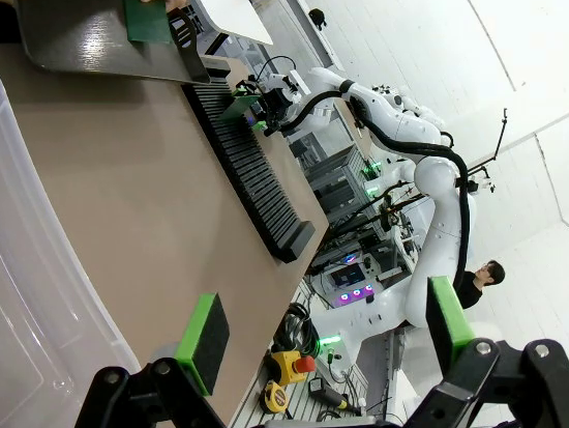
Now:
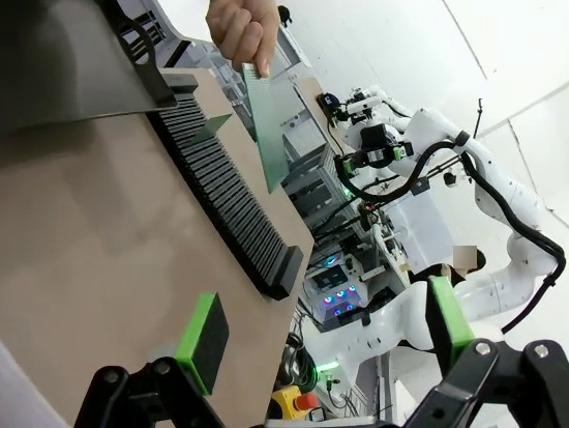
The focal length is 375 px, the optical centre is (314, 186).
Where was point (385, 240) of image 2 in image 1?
[403, 242]
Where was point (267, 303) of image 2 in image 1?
[276, 265]
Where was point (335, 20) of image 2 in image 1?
[369, 26]
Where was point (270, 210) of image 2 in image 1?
[288, 188]
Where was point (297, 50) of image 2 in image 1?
[330, 52]
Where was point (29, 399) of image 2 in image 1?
[66, 263]
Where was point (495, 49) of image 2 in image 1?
[524, 62]
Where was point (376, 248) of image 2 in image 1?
[395, 250]
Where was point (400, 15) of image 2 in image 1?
[433, 24]
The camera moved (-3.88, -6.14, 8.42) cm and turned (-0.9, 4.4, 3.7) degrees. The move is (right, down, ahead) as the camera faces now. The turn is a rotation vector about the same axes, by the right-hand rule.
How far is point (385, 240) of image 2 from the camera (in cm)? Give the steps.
Same point in image 1: (403, 242)
Lens distortion: small
Corrected for the turn = (403, 242) rotated by (0.9, -4.4, -3.7) degrees = (376, 230)
Shift in y = 230 − 240 = -10 px
Pixels from centre = 230 − 186 = 44 px
Depth = (focal length × move down − pixels from centre × move ahead) ÷ shift = (375 × (-6.14) − 44 × 8.42) ÷ (-10) = (-2302.5 − 370.48) ÷ (-10) = -2672.98 ÷ (-10) = 267.3 cm
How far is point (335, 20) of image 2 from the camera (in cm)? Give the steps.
Same point in image 1: (369, 26)
Lens distortion: too large to triangulate
Estimated depth ≈ 392.3 cm
